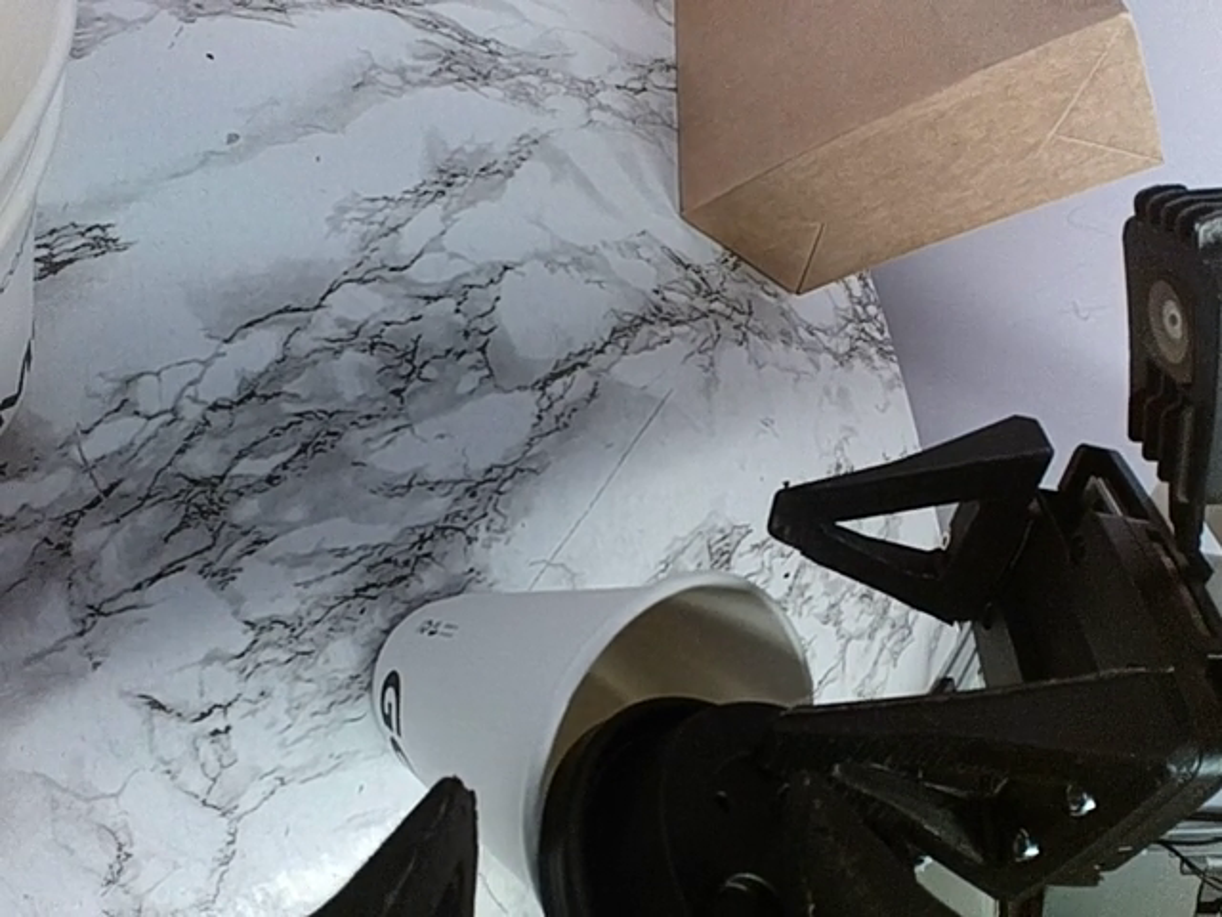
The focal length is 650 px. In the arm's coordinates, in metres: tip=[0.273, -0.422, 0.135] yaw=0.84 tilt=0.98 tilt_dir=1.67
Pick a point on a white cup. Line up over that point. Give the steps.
White cup: pixel (489, 682)
Spot straight below the gripper: (628, 806)
Offset right in the picture ~ -0.004 m
Offset up in the picture ~ 0.018 m
Picture right, in the arm's axes = (cos(yaw), sin(yaw)) = (cos(0.84), sin(0.84)) = (0.667, 0.745)
Picture up, in the arm's axes = (-sin(yaw), cos(yaw)) = (-0.745, 0.667)
Move = offset right * picture right + offset up * picture up = -0.004 * (0.667, 0.745) + 0.018 * (-0.745, 0.667) = (-0.016, 0.009) m
Target = tip + move = (0.273, -0.422) + (-0.016, 0.009) = (0.257, -0.413) m
Distance to move = sqrt((-0.016)**2 + 0.009**2) = 0.018 m
Already lined up (within 0.02 m)? 0.018 < 0.02, so yes
